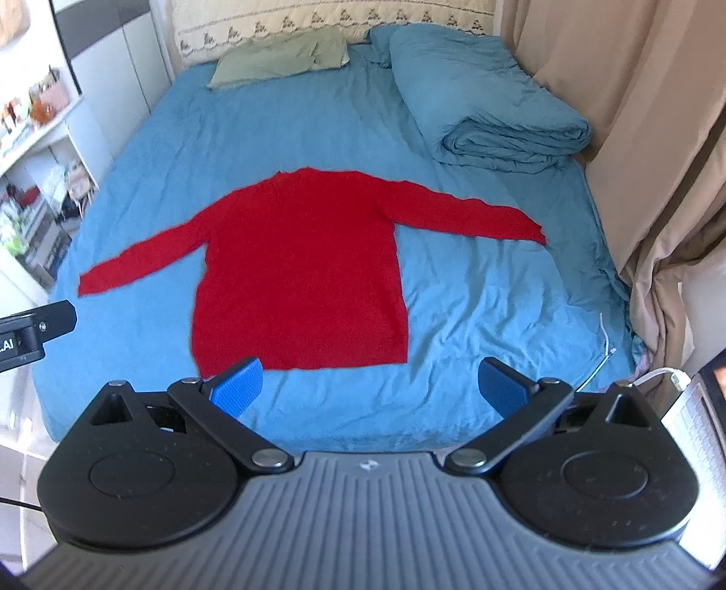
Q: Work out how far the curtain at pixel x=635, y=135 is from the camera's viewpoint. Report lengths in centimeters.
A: 55.4cm
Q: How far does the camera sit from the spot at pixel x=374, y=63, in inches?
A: 55.7in
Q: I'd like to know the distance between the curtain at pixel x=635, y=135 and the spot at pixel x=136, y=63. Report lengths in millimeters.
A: 2146mm
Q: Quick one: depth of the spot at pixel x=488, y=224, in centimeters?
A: 78.2cm
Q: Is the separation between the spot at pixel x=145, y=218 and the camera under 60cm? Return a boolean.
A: False
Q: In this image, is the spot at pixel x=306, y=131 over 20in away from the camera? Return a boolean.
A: True
